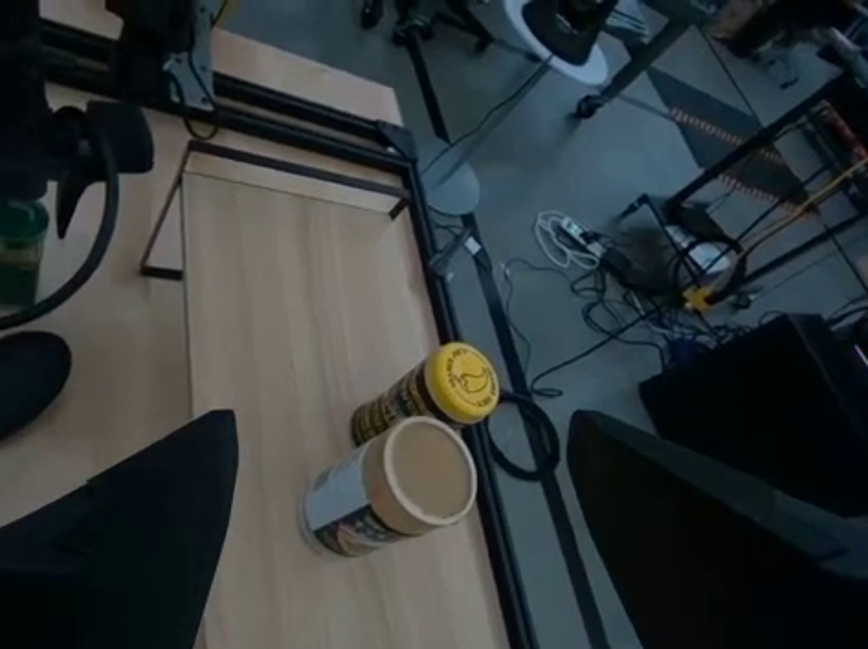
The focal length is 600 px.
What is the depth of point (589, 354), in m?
2.150
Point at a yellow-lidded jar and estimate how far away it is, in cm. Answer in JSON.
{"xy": [448, 391], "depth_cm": 35.3}
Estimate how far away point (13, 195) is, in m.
0.350
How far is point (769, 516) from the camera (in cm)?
6.6
